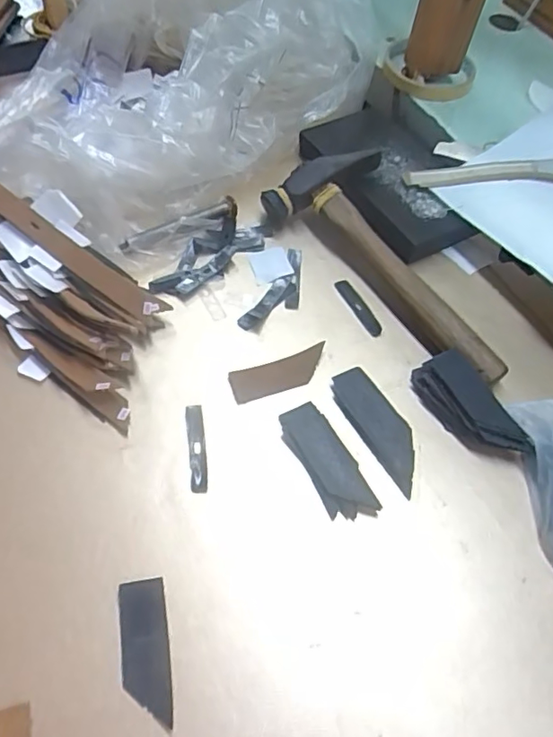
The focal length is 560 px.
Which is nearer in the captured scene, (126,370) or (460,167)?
(126,370)

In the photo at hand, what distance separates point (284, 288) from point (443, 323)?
0.113 metres

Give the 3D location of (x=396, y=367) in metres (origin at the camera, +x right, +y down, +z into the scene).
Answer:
(0.079, -0.001, 0.370)

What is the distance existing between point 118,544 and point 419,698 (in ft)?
0.551

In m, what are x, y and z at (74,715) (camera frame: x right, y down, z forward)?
(-0.093, 0.160, 0.257)

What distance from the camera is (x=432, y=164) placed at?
0.442m

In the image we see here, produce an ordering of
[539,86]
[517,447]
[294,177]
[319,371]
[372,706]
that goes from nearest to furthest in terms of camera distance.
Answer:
[372,706] < [517,447] < [319,371] < [294,177] < [539,86]

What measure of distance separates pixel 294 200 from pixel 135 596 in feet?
0.958

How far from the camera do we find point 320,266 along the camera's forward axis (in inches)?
16.19

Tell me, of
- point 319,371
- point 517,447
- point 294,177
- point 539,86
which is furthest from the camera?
point 539,86

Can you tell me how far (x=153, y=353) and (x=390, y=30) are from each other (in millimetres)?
390

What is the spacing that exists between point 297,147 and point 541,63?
245 millimetres

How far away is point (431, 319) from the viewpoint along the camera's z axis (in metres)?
0.373

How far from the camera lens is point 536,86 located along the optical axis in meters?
0.497

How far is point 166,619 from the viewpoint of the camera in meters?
0.279

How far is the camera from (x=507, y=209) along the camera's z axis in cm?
41.1

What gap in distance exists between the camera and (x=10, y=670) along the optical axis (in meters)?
0.264

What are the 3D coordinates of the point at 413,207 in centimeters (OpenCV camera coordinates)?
(10.4, -12.2, 42.3)

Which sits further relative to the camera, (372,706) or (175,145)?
(175,145)

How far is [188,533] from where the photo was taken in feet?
0.991

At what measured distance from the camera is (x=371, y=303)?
394 mm

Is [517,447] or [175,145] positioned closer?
[517,447]

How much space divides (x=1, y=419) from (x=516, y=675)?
31.5 cm
